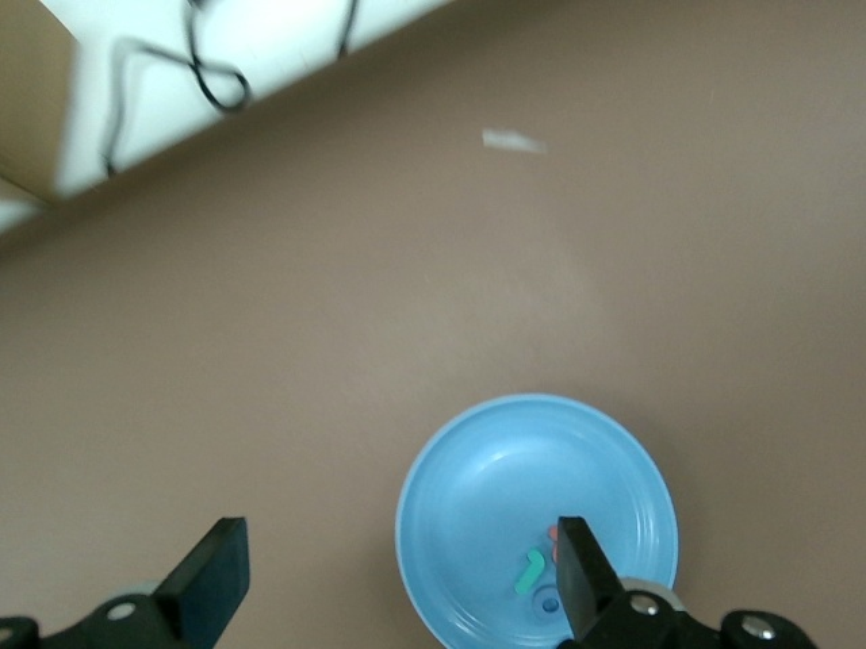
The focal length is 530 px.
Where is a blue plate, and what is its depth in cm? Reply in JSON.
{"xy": [524, 460], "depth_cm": 39.5}
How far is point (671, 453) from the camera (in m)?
0.393
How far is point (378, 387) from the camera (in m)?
0.418
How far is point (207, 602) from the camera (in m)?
0.124
